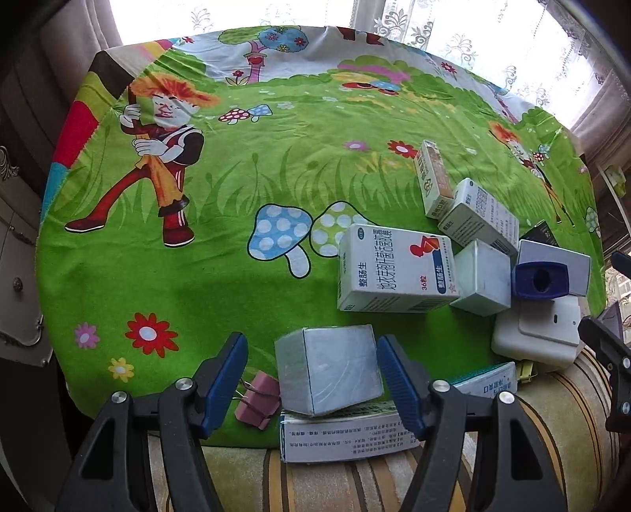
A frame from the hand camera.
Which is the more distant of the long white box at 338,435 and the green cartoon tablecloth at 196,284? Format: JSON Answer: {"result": "green cartoon tablecloth"}
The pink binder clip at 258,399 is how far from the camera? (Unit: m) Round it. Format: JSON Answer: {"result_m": 0.12}
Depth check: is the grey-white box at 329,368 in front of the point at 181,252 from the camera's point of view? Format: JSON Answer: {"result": true}
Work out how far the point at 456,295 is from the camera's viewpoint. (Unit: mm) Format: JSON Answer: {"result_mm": 122}
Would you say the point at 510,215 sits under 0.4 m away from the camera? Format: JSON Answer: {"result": true}
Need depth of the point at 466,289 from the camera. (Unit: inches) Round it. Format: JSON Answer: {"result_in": 6}
